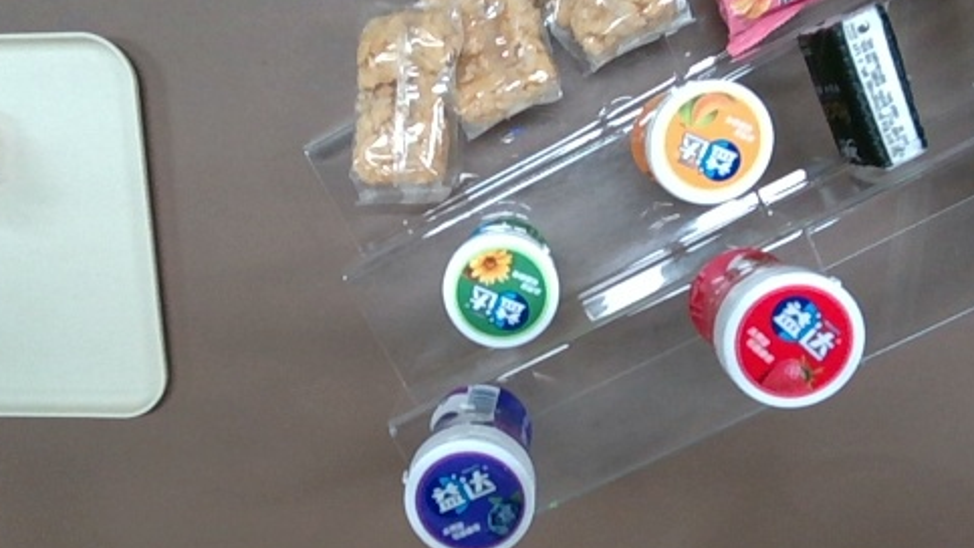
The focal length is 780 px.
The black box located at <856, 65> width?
4.1 cm
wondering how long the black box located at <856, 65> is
7.2 cm
